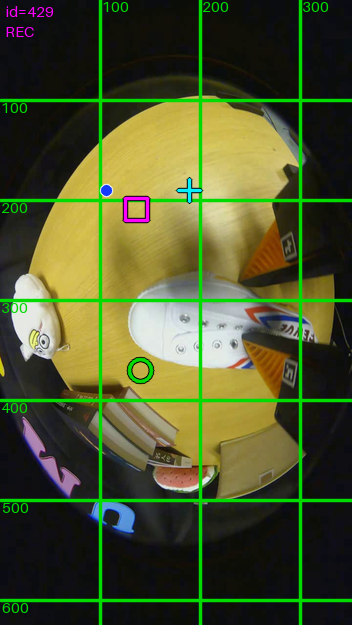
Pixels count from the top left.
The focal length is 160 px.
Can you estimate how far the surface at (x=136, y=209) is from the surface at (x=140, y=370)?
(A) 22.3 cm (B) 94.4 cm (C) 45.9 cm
A
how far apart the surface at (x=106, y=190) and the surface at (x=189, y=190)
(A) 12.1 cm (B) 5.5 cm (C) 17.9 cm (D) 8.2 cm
A
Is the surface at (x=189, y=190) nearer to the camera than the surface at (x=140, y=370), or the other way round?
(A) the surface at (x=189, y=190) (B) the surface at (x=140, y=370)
A
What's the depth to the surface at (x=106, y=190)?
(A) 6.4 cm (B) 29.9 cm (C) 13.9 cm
C
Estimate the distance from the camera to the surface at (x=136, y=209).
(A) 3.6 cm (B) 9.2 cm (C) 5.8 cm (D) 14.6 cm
D
